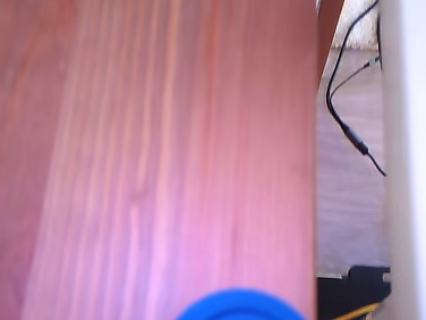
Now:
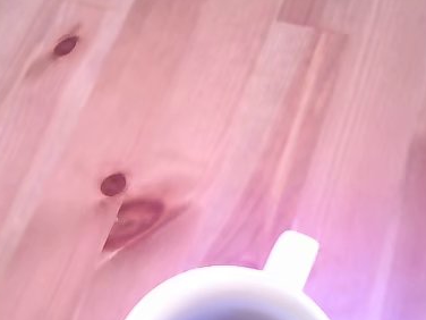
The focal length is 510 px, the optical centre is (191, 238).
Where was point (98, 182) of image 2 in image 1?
out of view
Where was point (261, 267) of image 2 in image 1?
out of view
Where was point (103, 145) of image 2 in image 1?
out of view
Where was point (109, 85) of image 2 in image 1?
out of view
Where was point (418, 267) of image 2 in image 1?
out of view
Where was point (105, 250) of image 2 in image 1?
out of view
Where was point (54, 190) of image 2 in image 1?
out of view
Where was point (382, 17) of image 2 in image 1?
out of view
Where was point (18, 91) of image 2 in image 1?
out of view
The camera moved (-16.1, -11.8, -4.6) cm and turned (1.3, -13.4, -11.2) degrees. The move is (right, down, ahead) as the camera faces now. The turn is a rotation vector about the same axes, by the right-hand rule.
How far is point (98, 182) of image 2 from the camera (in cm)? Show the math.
Match in image 1: out of view, so can't triangulate
Depth ≈ 29.2 cm
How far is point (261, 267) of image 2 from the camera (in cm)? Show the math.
Match in image 1: out of view, so can't triangulate
Depth ≈ 26.2 cm
